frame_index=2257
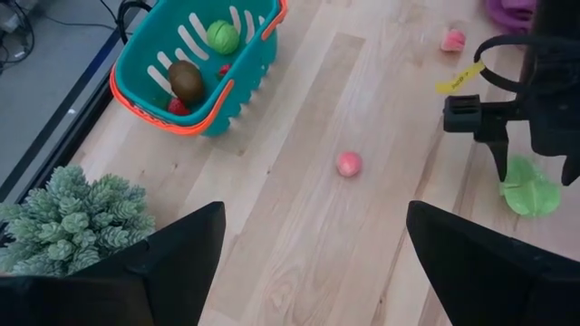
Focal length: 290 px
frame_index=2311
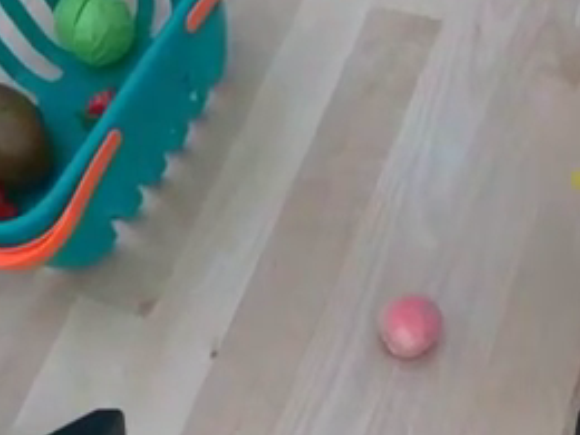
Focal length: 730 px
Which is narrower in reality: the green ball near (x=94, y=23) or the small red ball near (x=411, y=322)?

The small red ball.

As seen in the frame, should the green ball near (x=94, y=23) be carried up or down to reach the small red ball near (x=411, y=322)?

Down.

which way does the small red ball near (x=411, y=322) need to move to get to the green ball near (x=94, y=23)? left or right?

Left.

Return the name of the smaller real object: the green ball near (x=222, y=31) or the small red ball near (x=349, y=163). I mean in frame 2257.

The small red ball.

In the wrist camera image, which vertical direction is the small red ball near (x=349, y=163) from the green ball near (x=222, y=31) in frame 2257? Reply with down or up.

Down.

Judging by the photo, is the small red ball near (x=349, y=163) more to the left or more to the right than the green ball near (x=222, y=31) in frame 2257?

Right.

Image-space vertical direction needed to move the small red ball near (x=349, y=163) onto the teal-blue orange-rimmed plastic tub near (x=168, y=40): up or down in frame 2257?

Up.

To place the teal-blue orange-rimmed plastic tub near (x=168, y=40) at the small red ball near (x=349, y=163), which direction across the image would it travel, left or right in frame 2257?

Right.

